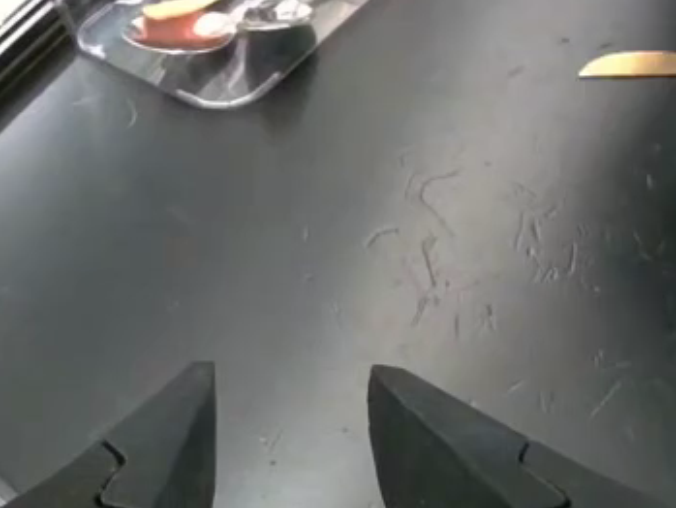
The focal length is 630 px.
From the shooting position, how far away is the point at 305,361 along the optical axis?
242mm

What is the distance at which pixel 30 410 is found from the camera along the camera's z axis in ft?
0.755

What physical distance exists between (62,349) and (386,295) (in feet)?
0.445

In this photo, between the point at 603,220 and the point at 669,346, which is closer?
the point at 669,346

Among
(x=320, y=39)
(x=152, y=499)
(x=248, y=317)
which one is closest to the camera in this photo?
(x=152, y=499)

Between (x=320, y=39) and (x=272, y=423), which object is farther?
(x=320, y=39)

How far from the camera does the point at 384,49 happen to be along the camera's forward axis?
356mm

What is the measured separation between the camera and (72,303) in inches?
10.25

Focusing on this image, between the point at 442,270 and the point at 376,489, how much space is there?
3.72 inches

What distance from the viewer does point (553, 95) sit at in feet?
1.072

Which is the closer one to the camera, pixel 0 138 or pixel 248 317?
pixel 248 317

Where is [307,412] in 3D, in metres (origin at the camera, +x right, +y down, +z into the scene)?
(-0.012, 0.058, 0.229)

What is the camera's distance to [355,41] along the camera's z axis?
0.361 metres

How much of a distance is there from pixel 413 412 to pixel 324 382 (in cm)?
15.3

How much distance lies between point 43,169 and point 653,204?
0.933 feet

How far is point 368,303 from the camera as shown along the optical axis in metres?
0.258

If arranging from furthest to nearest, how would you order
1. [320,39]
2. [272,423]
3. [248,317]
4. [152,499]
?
[320,39] → [248,317] → [272,423] → [152,499]

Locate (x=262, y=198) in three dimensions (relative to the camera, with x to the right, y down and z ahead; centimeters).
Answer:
(-3.6, -2.6, 29.3)

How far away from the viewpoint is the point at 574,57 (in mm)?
344

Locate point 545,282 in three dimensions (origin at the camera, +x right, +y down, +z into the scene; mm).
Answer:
(80, 11, 262)

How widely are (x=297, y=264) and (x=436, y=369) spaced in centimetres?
7.3

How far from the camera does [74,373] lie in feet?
0.788

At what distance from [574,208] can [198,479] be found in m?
0.241
